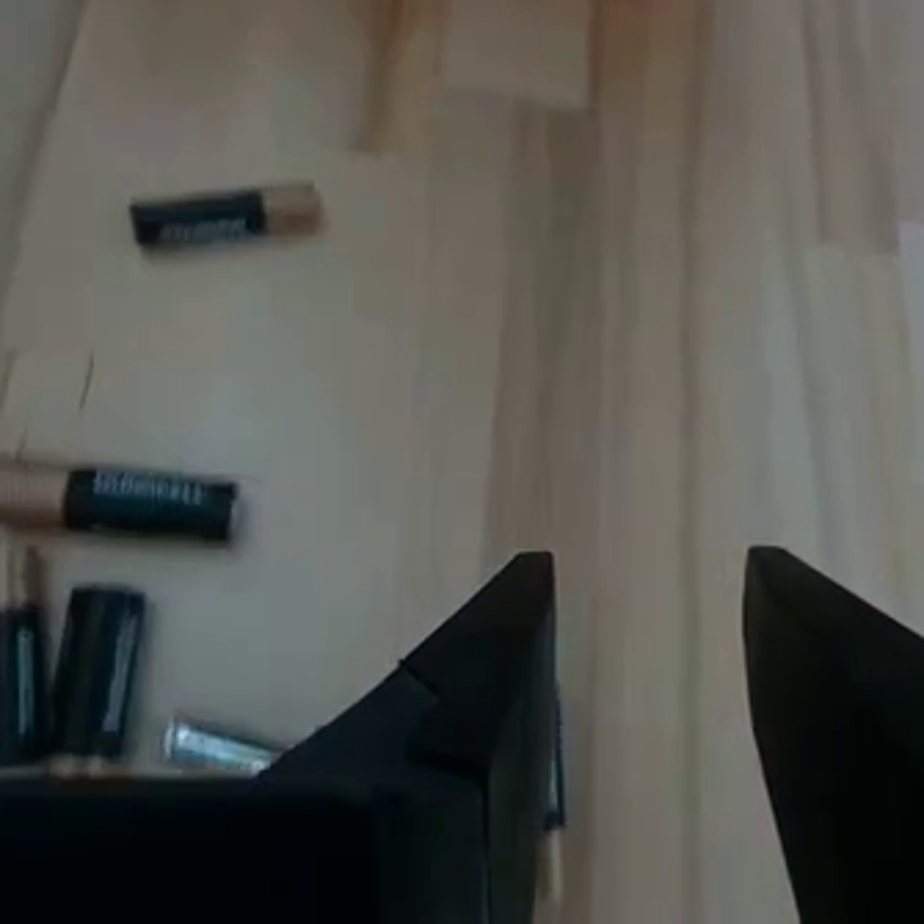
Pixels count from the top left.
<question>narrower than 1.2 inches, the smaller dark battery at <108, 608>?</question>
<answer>Yes</answer>
